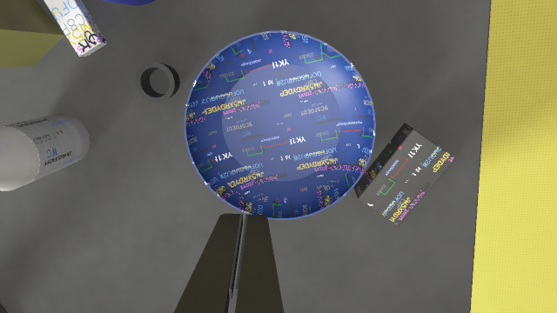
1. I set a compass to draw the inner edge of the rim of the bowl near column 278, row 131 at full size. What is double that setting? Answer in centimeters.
16.2
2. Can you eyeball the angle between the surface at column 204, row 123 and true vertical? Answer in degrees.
46
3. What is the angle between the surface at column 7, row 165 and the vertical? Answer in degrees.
28
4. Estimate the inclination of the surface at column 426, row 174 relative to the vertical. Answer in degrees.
90
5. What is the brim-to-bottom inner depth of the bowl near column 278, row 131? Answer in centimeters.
3.4
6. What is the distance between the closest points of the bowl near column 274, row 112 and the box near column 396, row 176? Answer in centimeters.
1.4
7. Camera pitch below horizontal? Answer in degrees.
74
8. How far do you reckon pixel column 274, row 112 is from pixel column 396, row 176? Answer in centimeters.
12.6
